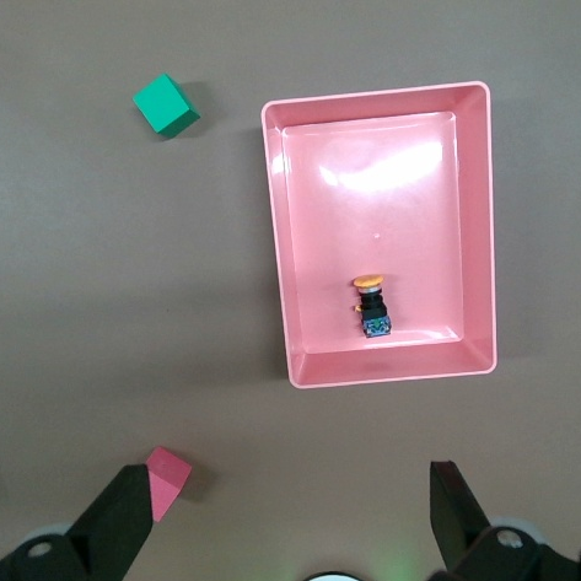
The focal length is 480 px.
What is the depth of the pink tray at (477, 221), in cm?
54.5
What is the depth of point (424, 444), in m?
0.676
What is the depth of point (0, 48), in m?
0.584
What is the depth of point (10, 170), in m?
0.613
